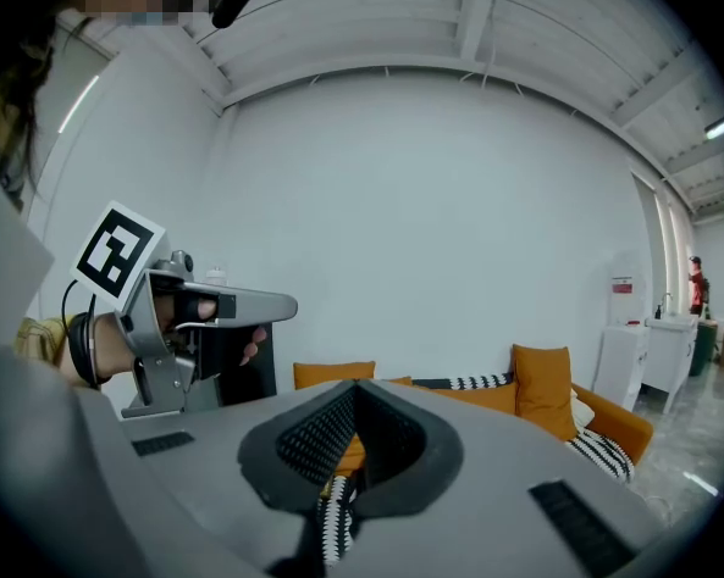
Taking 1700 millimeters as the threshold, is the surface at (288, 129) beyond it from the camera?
nope

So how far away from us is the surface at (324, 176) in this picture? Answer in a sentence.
Looking through the camera, the surface at (324, 176) is about 948 millimeters away.

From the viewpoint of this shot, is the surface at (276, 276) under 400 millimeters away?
nope

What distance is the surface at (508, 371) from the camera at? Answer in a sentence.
The surface at (508, 371) lies at roughly 800 millimeters from the camera.

